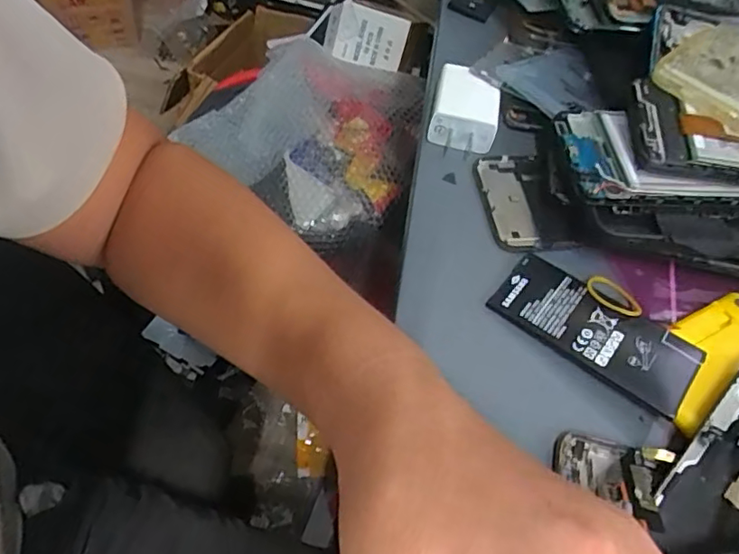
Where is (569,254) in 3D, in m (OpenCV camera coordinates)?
(0.112, -0.013, 0.318)

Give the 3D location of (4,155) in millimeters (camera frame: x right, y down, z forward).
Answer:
(-158, -53, 246)

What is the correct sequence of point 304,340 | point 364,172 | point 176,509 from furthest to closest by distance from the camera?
1. point 364,172
2. point 176,509
3. point 304,340

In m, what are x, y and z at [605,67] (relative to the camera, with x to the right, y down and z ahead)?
(0.159, -0.141, 0.378)

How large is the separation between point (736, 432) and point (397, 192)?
1.856ft

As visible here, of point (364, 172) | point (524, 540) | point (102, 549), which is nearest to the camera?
point (524, 540)

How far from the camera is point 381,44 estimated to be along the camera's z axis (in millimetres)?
920

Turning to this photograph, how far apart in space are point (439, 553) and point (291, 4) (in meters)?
1.377

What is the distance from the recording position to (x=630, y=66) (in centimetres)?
37.0

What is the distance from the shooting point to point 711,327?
0.947ft

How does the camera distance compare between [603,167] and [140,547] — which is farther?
[140,547]

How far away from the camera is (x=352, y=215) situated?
759mm

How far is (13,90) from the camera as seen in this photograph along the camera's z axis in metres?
0.241

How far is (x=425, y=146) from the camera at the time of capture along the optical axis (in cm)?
35.9

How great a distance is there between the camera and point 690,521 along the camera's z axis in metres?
0.235

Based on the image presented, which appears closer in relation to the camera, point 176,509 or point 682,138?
point 682,138

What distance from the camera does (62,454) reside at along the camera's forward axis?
489 millimetres

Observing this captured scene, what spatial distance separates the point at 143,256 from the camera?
31.5cm

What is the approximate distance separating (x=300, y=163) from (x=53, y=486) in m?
0.491

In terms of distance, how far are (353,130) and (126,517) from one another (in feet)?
1.784

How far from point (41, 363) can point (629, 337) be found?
53.4cm

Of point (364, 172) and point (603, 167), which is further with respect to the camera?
point (364, 172)

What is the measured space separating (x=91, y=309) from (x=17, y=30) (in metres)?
0.407
